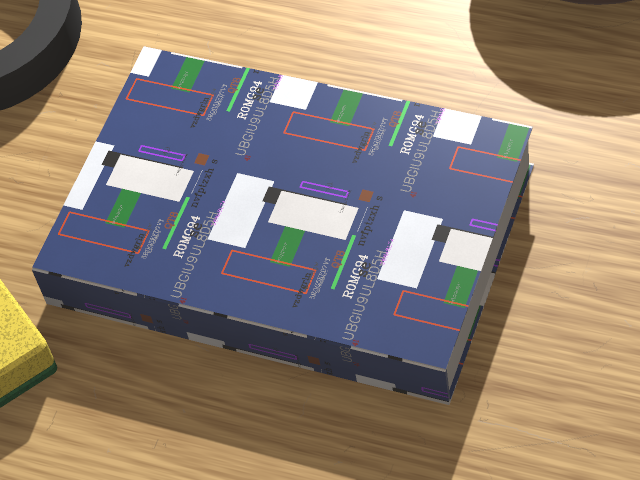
**What is the true 3D distance from the book at (290,221) to point (96,161)? [inches]**
About 4.1 inches

**If you stretched a string from point (50,149) straight to point (138,242), how long would it be? [inches]**
About 4.1 inches

**depth of point (96,161)
[inches]**
About 35.7 inches

**Need the closer of point (140,26) and point (45,443) to the camera.**
Point (45,443)

